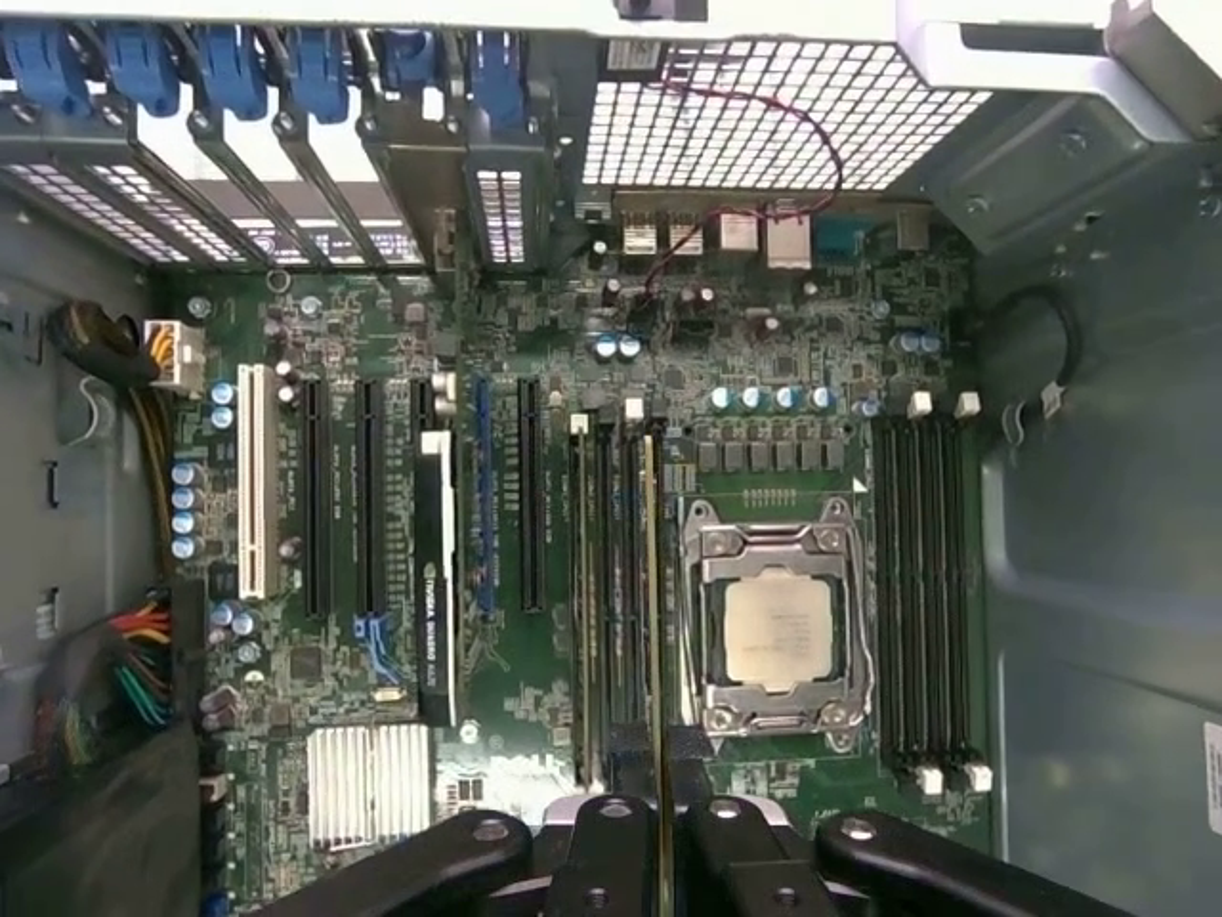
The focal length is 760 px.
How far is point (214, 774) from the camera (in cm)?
27.9
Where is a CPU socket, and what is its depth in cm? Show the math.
Location: (774, 644)
Edge pixels: (777, 524), (777, 734)
Size in pixels = 734 - 524 = 210 px
Real size ≈ 8.3 cm
Distance = focal length * real size / size in pixels = 760 * 8.3 / 210 = 30.0 cm
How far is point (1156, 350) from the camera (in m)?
0.225
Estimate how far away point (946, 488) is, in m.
0.310
